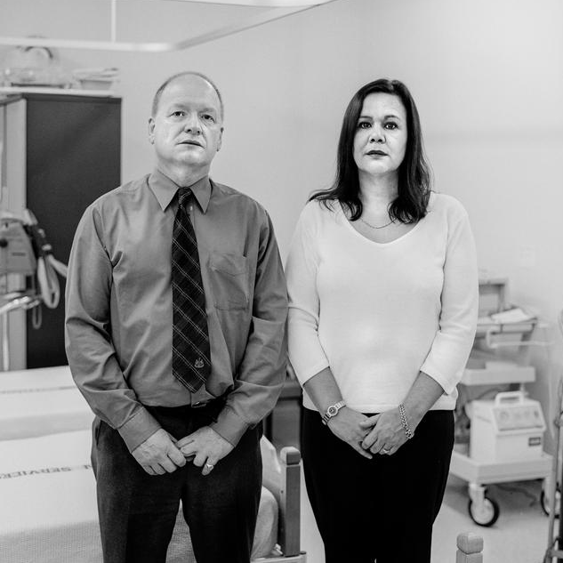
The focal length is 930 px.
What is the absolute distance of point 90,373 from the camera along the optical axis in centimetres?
193

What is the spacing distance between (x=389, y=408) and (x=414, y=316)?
0.21m

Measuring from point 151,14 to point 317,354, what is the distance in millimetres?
4120

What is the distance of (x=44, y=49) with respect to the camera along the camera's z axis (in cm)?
503

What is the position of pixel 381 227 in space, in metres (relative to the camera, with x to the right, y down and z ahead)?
(0.23, -0.12, 2.14)

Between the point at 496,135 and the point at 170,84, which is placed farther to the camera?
the point at 496,135

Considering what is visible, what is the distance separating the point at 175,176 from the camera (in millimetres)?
2024

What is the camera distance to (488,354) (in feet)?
14.4

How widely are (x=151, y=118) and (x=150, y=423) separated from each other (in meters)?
0.67

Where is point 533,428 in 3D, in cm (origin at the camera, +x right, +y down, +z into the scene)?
(108, 63, 399)

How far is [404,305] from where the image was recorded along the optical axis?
2.07 m

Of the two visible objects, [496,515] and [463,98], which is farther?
[463,98]

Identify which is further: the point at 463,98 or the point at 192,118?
the point at 463,98

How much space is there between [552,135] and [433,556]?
2.02 meters

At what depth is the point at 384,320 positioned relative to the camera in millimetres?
2068

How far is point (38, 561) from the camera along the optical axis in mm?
2314

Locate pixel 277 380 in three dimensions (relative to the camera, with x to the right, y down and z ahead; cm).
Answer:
(-1, 22, 208)

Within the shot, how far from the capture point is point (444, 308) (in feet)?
6.99

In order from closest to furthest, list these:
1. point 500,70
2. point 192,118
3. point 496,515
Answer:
point 192,118, point 496,515, point 500,70

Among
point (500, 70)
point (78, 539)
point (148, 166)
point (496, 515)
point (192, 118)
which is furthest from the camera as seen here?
point (148, 166)

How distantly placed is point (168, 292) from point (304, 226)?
38cm

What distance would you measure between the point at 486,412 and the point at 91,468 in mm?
1784

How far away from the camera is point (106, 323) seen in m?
1.99
